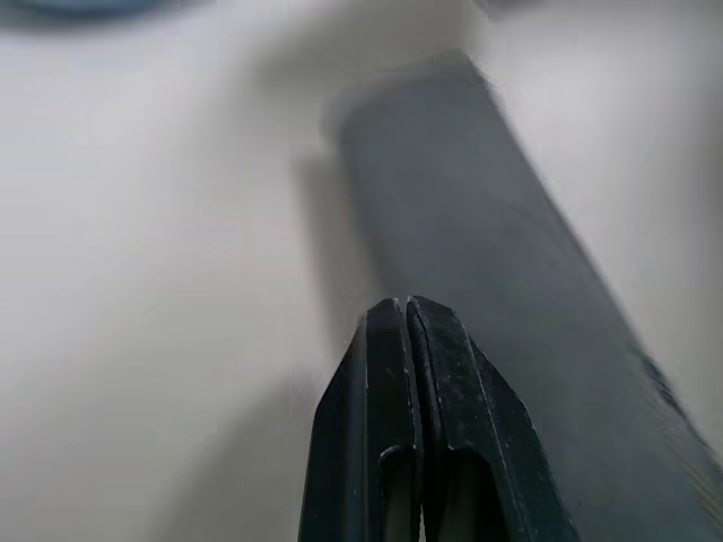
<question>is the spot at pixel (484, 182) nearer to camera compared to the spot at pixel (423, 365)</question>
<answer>No</answer>
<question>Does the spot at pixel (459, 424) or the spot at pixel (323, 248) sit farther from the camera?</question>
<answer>The spot at pixel (323, 248)</answer>
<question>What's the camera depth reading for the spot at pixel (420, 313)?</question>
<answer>3.1 in</answer>
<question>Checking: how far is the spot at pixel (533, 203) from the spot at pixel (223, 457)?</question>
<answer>4.4 in</answer>
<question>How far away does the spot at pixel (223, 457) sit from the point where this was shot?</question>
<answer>4.6 in</answer>
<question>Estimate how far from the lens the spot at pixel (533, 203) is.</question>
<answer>5.2 in</answer>
